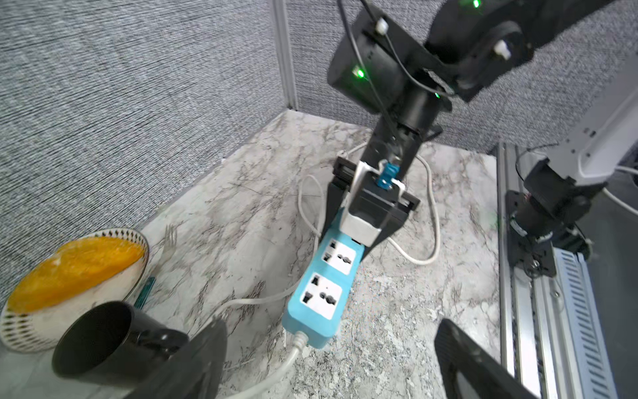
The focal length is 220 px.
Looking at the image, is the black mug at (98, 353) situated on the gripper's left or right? Left.
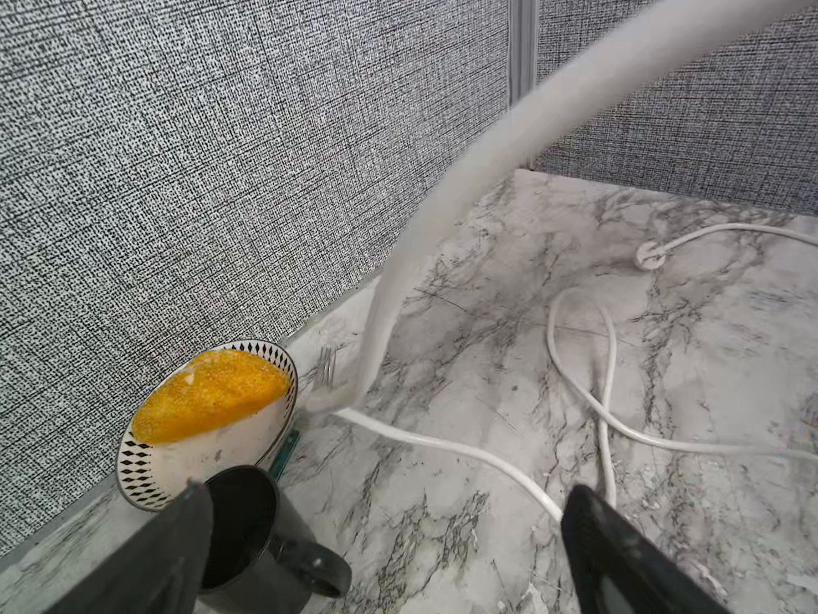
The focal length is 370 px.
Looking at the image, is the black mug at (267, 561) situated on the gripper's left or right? Left.
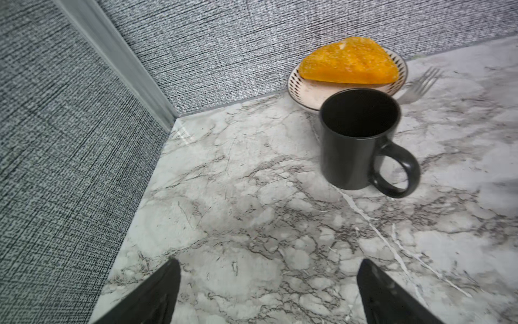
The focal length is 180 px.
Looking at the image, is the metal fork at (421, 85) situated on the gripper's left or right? Right.
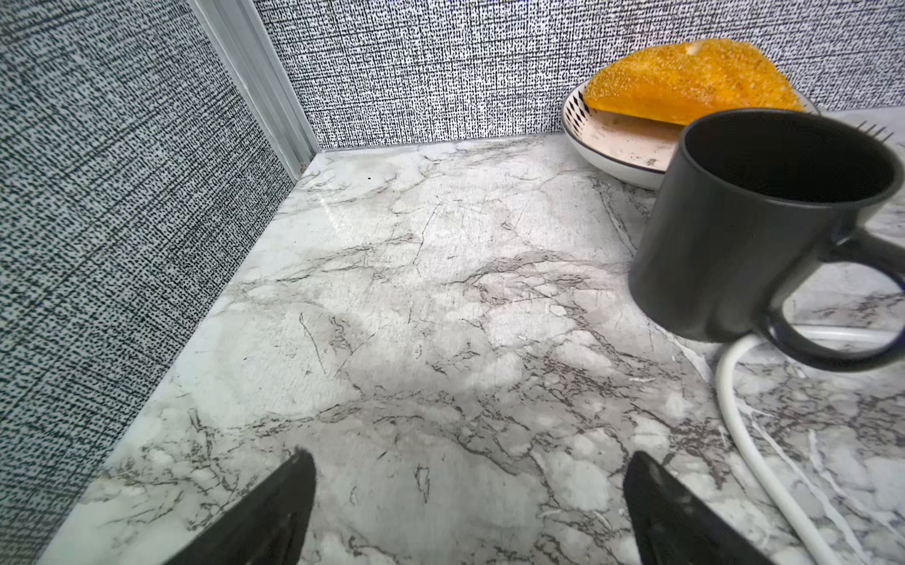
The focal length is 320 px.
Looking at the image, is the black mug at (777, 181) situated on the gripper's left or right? Right.
